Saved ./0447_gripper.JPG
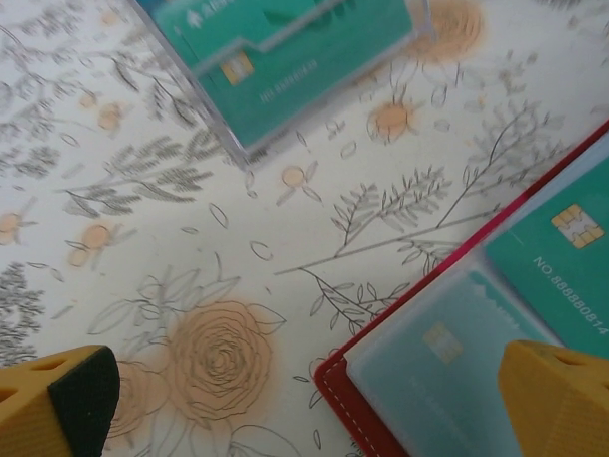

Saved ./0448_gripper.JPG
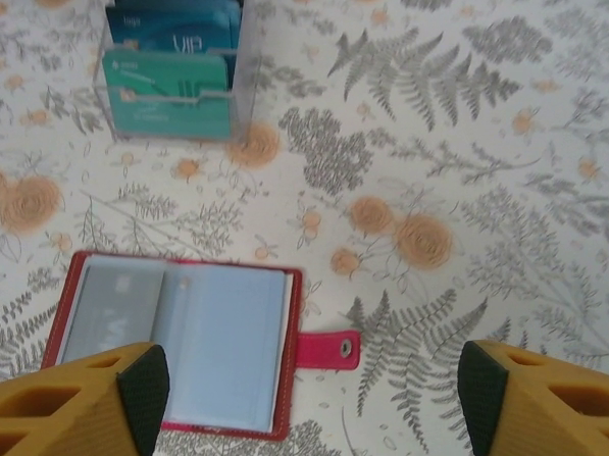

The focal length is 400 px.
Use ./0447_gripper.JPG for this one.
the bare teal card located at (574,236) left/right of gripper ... Right
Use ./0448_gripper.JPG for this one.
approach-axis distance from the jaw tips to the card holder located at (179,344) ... 5 inches
